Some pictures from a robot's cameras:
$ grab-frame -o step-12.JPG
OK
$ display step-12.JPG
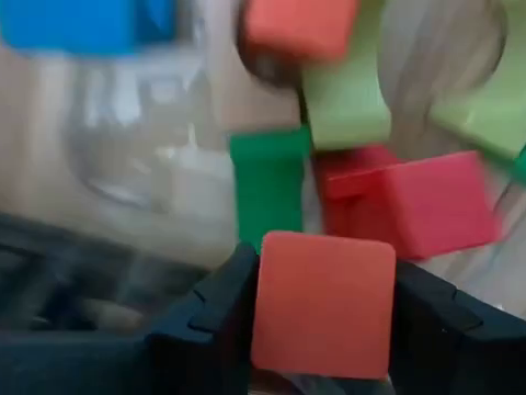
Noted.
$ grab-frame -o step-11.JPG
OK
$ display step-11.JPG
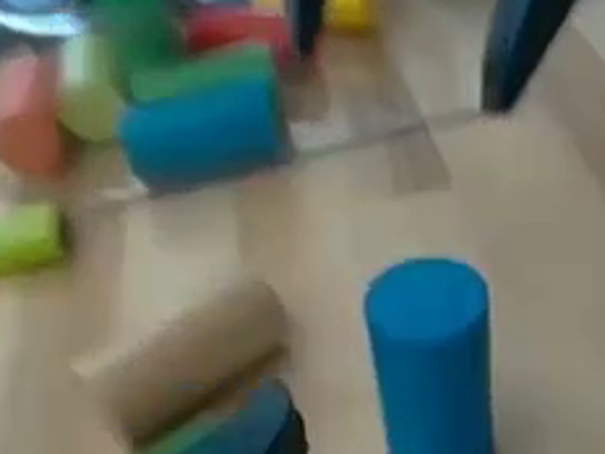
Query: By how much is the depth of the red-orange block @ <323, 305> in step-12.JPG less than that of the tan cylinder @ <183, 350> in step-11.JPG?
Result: 171 mm.
